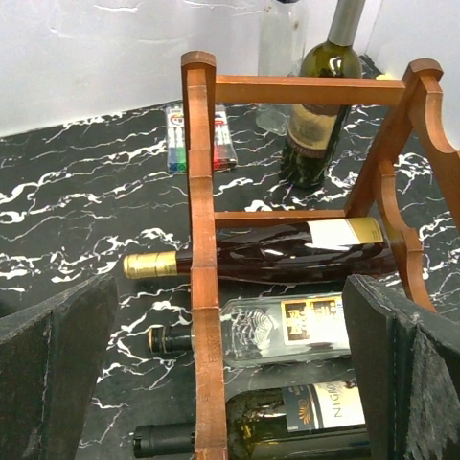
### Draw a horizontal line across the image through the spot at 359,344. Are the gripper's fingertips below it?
nope

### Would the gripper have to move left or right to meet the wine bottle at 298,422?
right

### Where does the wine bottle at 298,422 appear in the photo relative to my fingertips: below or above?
below

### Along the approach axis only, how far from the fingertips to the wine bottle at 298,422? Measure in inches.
1.0

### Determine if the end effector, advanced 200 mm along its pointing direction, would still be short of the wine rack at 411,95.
yep

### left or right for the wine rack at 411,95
right

